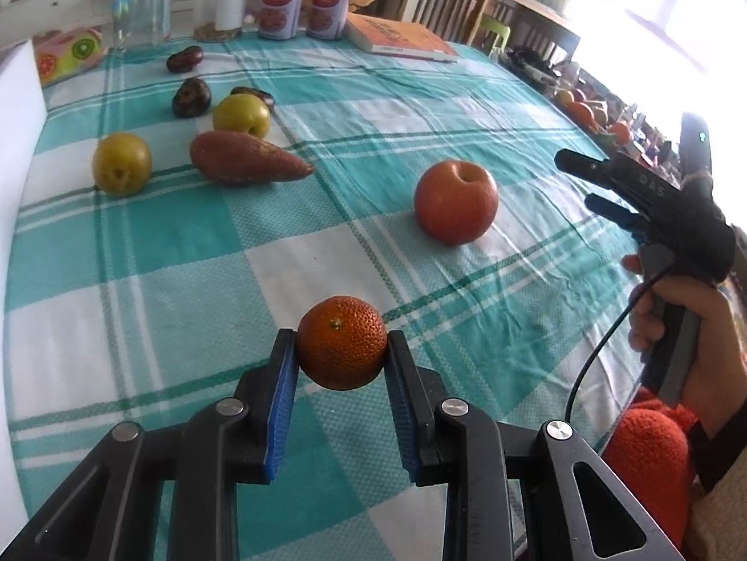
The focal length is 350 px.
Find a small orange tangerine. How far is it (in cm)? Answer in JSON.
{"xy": [341, 350], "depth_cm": 10.8}
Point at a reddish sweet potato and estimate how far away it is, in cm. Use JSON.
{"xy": [243, 158], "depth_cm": 23.8}
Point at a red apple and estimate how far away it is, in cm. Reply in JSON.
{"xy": [455, 201], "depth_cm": 24.0}
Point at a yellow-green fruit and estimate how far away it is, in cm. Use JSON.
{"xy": [122, 164], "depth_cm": 20.9}
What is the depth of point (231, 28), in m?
0.439
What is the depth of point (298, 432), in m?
0.163
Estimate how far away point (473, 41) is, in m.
1.847
